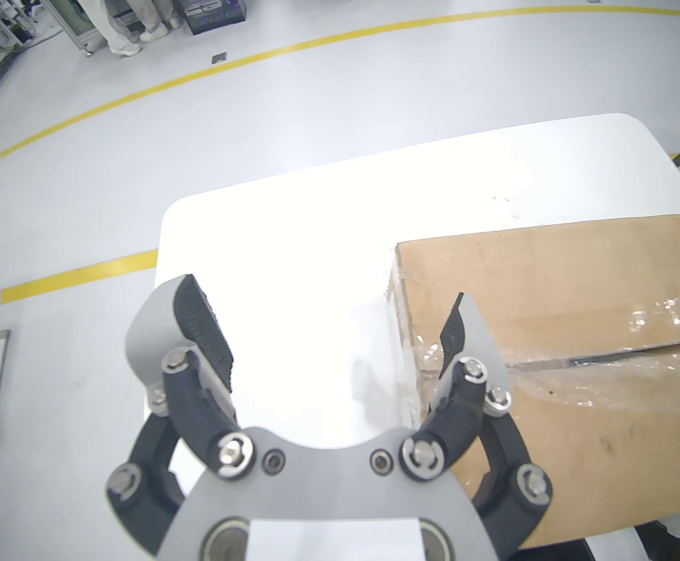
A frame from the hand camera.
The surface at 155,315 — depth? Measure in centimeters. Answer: 8.2
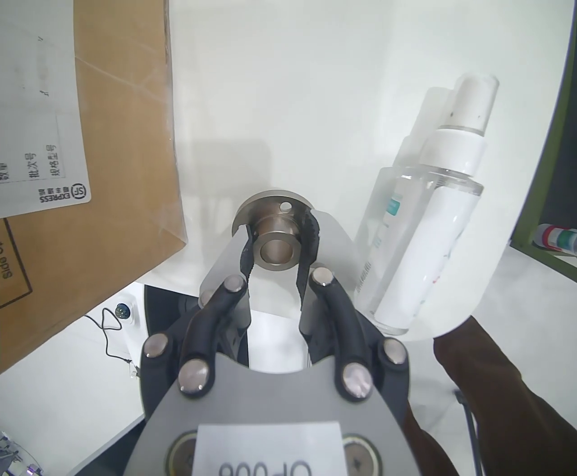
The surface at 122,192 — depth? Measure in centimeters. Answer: 12.0
